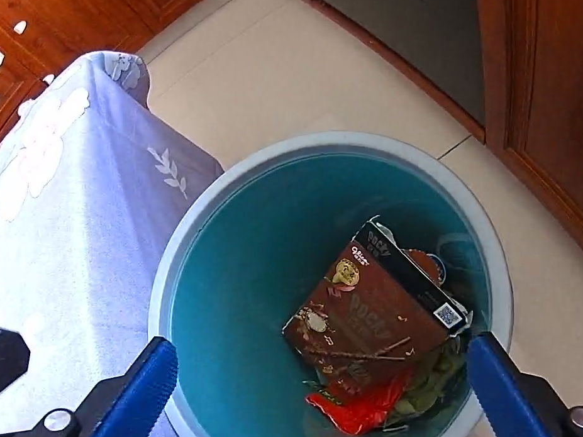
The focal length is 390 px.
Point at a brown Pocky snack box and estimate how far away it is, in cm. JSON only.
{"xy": [375, 313], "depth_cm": 29.2}
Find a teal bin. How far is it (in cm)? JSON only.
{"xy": [249, 251], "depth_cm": 32.0}
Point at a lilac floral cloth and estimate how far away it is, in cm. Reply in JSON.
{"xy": [68, 219], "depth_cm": 25.4}
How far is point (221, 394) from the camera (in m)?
0.272
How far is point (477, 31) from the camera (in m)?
0.383
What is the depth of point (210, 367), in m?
0.280
